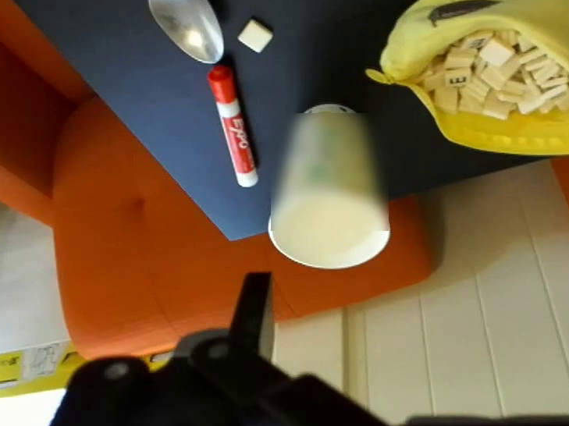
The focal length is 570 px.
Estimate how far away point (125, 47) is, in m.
0.430
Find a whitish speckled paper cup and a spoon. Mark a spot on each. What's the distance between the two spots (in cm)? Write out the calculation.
Whitish speckled paper cup: pixel (330, 231), depth ≈ 42.2 cm
Spoon: pixel (181, 8), depth ≈ 39.2 cm
Difference in the image plane ≈ 18.4 cm
Depth difference = 42.2 - 39.2 = 3.0 cm
Total distance = √(difference in the image plane² + depth difference²) = √(18.4² + 3.0²) = 18.6 cm
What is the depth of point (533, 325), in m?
0.712
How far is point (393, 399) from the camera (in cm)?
74.4
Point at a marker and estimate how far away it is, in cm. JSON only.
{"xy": [219, 77], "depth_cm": 43.1}
